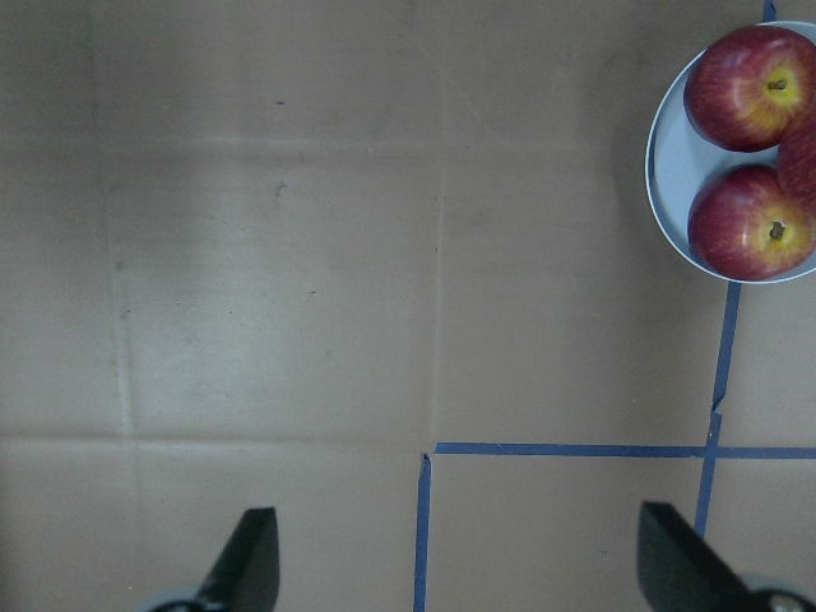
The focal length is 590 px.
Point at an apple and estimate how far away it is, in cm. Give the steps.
Location: (752, 82)
Opposite edges: (749, 26), (749, 151)
Size in the image = 151 − 26 = 125 px
Real size ≈ 7.7 cm
Depth = focal length × real size ÷ size in the image = 590 × 7.7 ÷ 125 = 36.3 cm
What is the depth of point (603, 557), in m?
0.516
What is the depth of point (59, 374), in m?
0.474
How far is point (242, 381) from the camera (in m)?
0.477
